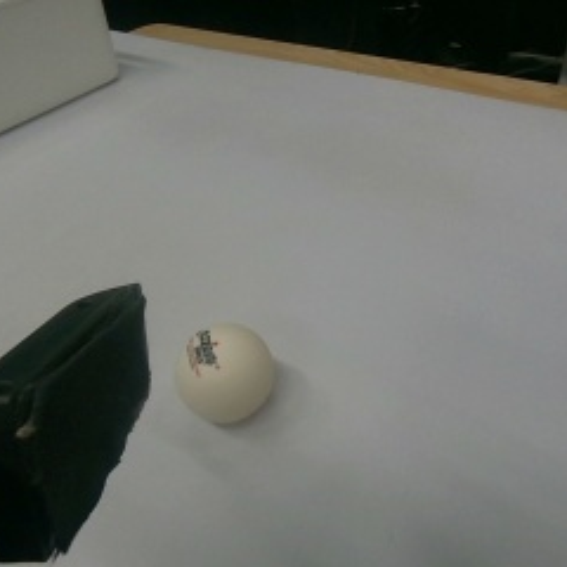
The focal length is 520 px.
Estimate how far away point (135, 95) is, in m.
0.484
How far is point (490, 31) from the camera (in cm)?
150.4
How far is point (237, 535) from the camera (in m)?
0.185
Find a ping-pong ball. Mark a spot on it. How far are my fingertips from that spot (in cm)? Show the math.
Where the fingertips would meet: pixel (356, 313), depth: about 11.2 cm
Ping-pong ball: pixel (223, 372), depth: about 19.2 cm
Ahead = object depth - fingertip depth = 19.2 - 11.2 = 8.0 cm
Right of the fingertips: about -4.3 cm
Down from the fingertips: about 2.7 cm
Straight-line distance = sqrt(ahead^2 + right^2 + down^2) = sqrt(8.0^2 + (-4.3)^2 + 2.7^2) = 9.5 cm
